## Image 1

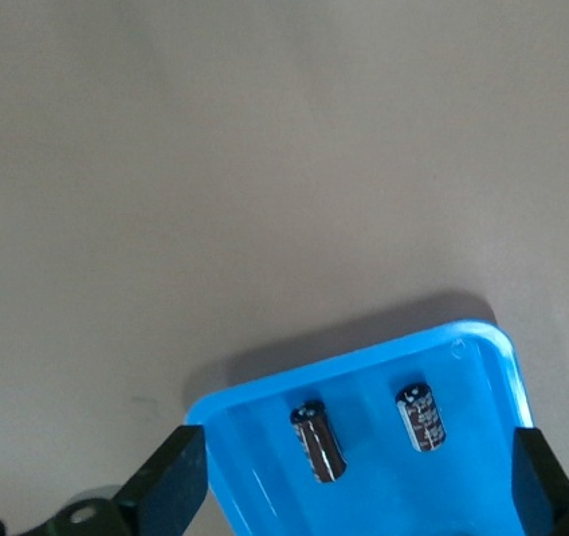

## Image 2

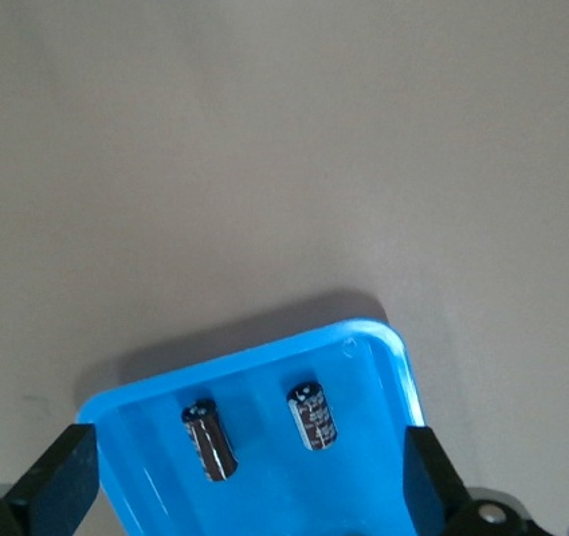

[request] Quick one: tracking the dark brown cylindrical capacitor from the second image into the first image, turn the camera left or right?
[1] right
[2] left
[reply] 1
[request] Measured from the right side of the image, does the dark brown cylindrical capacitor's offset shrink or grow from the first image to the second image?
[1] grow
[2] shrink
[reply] 1
